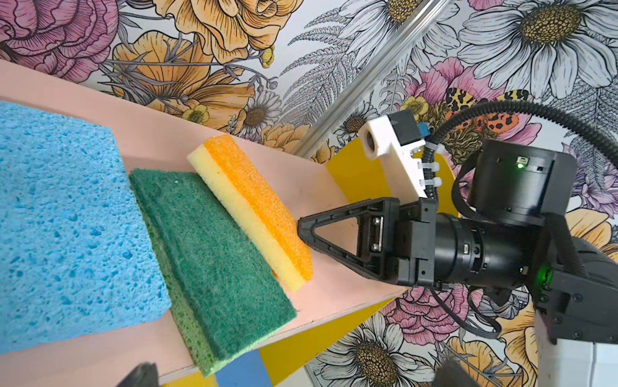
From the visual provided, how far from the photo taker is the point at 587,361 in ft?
0.899

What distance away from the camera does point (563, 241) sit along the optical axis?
0.276 metres

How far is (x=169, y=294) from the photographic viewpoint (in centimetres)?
17.8

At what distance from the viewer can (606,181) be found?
61.3cm

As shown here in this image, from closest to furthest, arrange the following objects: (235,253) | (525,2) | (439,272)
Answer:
(235,253), (439,272), (525,2)

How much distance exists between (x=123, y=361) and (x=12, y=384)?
0.127 ft

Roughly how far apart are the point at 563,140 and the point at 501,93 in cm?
14.2

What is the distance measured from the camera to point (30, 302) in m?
0.125

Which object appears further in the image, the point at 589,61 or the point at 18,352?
the point at 589,61

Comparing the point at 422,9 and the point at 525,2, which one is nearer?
the point at 525,2

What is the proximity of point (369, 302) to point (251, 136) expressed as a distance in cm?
56.0

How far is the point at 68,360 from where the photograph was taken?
0.135 metres

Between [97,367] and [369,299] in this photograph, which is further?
[369,299]

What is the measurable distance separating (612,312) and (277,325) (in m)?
0.254

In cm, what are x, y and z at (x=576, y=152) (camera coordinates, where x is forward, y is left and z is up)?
(63.7, -49.0, 7.1)

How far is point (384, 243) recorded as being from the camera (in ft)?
0.951

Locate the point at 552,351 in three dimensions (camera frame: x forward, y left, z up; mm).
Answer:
(285, -199, -120)

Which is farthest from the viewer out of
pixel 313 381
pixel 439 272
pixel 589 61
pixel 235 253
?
pixel 313 381

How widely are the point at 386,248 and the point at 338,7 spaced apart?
53.7 cm

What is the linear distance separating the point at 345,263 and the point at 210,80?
0.474m

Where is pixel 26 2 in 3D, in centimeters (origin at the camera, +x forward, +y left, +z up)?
(40.0, 34.6, 21.8)

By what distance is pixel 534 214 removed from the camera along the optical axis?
0.287m

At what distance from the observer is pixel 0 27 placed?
0.403m
